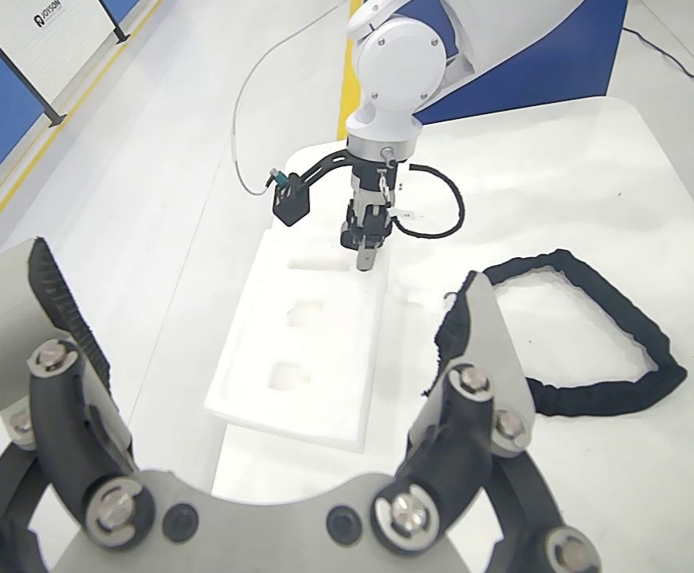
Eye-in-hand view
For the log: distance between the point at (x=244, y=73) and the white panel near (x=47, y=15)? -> Around 6.9 ft.
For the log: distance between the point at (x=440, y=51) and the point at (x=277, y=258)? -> Around 1.2 ft.
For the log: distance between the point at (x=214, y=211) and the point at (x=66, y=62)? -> Around 9.0 ft.
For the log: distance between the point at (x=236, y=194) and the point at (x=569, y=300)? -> Around 4.9 ft.
